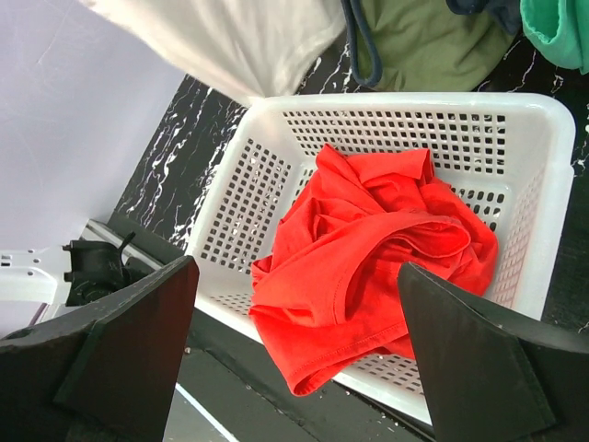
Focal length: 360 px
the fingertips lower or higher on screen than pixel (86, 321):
Higher
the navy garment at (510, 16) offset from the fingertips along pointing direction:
11.3 inches
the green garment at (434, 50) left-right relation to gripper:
Right
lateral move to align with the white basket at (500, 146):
Right by 7.5 inches
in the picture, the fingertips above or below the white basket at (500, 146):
Below
